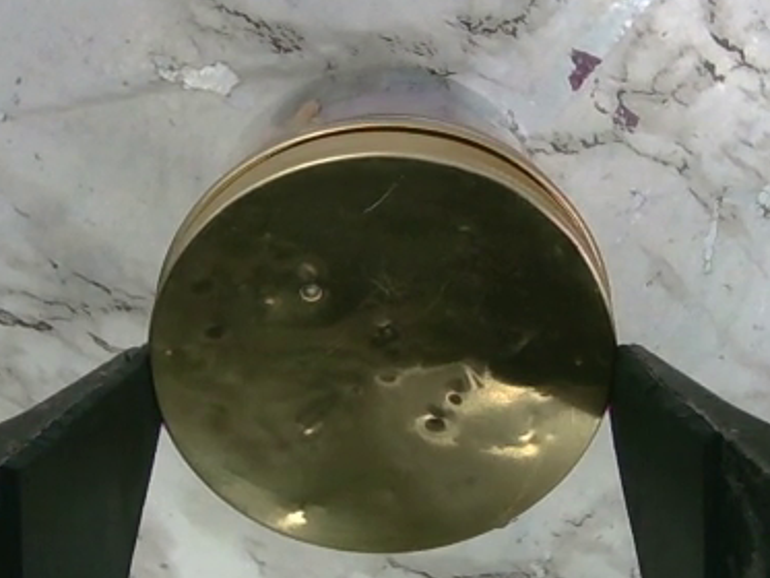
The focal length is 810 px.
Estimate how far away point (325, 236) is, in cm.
13.3
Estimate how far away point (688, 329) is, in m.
0.22
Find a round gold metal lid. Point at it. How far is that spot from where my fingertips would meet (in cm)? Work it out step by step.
Where the fingertips would meet: at (393, 365), depth ≈ 14.9 cm
Round gold metal lid: at (385, 341), depth ≈ 14.1 cm
Forward = object depth − fingertip depth = 14.1 − 14.9 = -0.8 cm
Right of the fingertips ≈ -0.1 cm
Down from the fingertips ≈ -0.5 cm
Distance = √(forward² + right² + down²) = √((-0.8)² + (-0.1)² + (-0.5)²) = 0.9 cm
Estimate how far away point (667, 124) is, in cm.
19.9
